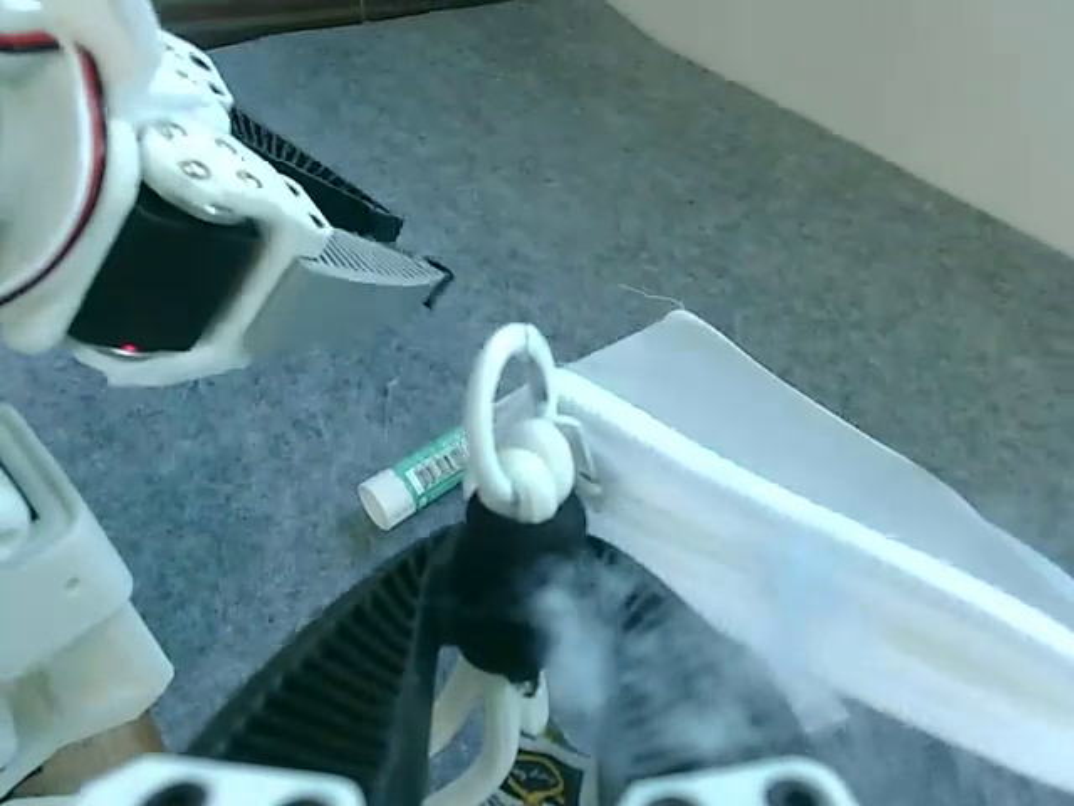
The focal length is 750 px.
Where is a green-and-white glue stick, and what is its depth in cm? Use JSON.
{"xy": [405, 487], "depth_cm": 28.5}
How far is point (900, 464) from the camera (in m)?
0.327
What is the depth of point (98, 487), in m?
0.289
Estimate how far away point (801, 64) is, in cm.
53.8
